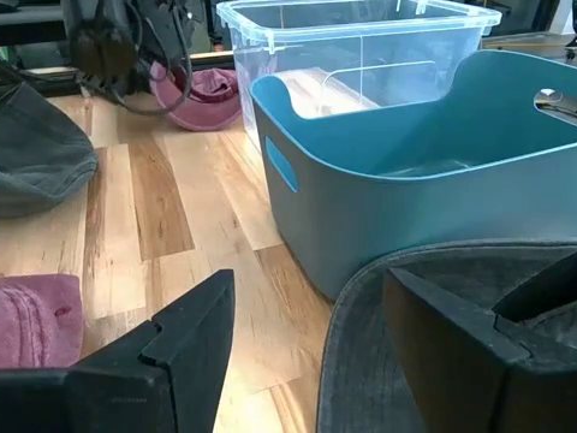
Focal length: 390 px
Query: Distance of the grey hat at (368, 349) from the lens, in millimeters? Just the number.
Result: 222
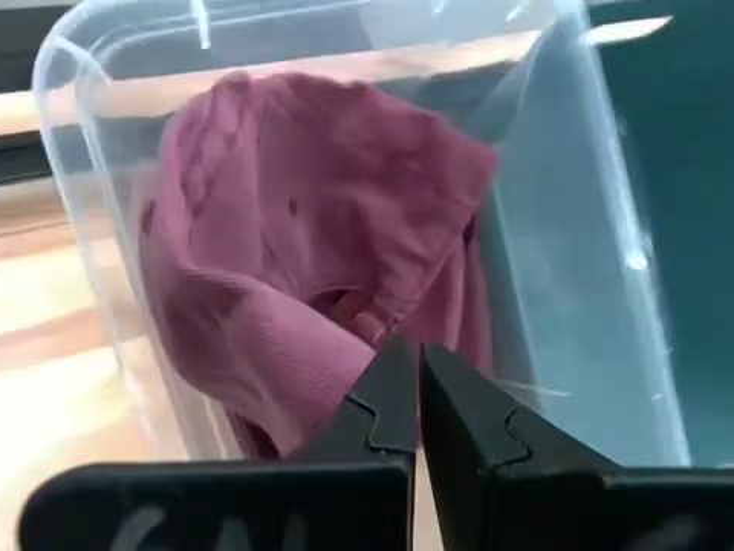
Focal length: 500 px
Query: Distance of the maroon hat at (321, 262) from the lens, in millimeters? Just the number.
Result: 242
